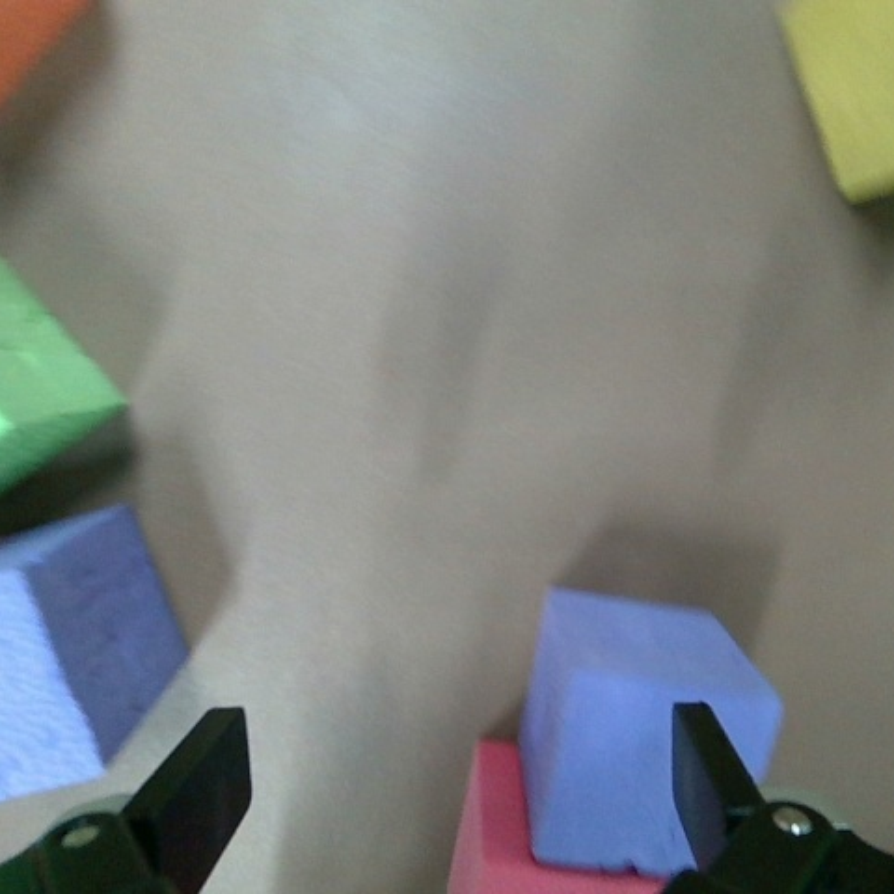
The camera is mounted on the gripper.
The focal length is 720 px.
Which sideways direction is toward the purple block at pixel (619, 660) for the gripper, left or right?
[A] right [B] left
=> [A]
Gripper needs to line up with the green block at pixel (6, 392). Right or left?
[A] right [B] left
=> [B]
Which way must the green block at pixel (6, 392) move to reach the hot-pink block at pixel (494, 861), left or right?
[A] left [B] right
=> [B]
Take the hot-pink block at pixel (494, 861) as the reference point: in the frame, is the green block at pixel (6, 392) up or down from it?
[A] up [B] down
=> [A]
